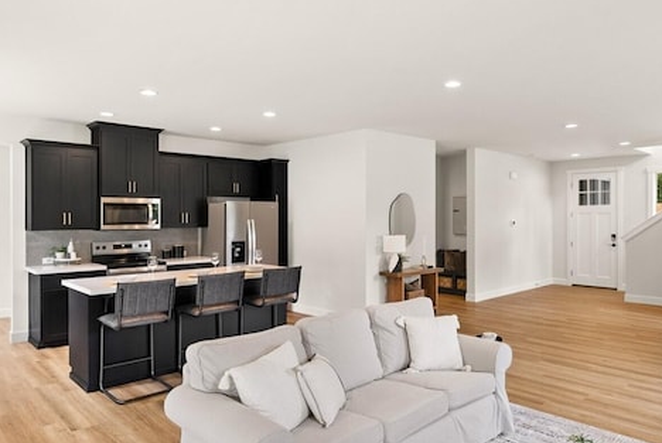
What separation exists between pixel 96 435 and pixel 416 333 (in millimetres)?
2310

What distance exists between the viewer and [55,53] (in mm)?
3593

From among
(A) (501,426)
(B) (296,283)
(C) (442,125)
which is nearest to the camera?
(A) (501,426)

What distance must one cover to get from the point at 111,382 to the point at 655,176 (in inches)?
383

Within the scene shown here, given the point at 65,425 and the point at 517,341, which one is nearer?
the point at 65,425

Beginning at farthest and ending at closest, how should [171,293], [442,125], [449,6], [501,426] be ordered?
[442,125], [171,293], [501,426], [449,6]

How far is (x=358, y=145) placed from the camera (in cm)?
660

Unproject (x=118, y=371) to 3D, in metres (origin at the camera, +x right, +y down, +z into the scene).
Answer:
(-1.90, 1.35, 4.40)

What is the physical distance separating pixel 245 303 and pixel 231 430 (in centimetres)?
293

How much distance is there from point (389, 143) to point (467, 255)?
2.86m

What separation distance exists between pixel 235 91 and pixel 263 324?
2.47 metres

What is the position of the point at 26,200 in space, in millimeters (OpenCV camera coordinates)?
(-3647, -252, 5967)

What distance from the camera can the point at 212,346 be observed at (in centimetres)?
257

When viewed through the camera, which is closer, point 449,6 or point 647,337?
point 449,6

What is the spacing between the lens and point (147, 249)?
695 cm

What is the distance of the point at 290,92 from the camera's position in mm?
4638

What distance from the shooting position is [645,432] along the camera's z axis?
323cm

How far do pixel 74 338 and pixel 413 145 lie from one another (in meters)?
5.01

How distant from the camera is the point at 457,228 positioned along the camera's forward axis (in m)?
9.97

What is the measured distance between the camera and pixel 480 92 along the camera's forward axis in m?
4.58

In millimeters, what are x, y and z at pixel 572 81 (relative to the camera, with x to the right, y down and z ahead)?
(2116, -1226, 4170)

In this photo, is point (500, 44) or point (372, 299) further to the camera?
point (372, 299)

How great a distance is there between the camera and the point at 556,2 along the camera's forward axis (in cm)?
264
